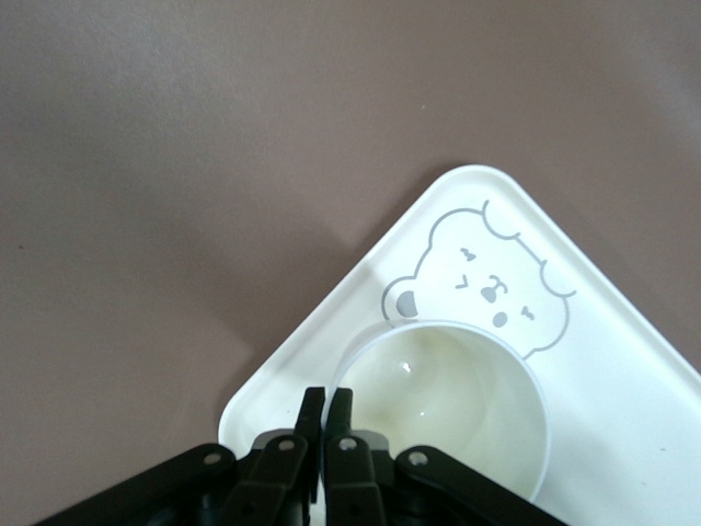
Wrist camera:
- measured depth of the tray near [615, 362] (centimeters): 25.6
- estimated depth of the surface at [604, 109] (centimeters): 24.8
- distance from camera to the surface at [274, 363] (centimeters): 23.0
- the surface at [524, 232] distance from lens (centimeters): 24.4
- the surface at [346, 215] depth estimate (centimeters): 23.7
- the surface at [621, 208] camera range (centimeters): 25.3
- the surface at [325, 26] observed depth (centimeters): 23.0
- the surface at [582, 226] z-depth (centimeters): 25.2
